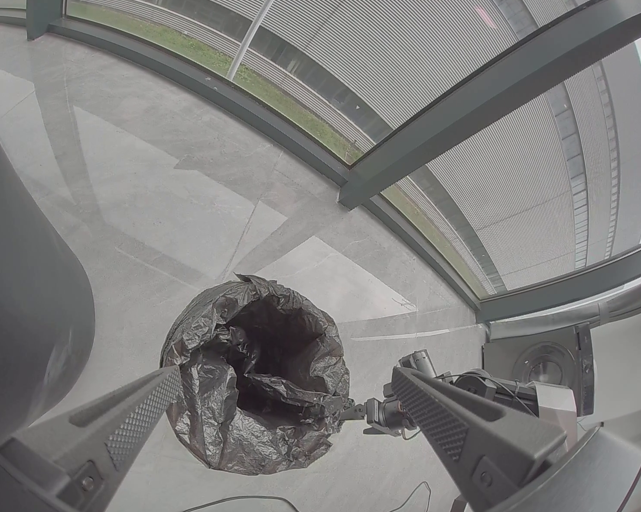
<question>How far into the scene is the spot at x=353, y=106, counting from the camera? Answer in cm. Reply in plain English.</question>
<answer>That's 66.2 centimetres.</answer>
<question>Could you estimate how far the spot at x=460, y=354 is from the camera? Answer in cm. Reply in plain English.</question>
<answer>I'd say 117.4 centimetres.</answer>
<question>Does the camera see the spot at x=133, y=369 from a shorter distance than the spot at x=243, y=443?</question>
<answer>no</answer>
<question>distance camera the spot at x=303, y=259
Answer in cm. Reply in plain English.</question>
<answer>Roughly 63.4 centimetres from the viewpoint.</answer>
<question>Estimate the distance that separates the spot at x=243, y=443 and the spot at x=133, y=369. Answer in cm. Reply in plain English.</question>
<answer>Best guess: 28.0 centimetres.</answer>
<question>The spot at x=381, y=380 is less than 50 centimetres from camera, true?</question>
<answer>no</answer>
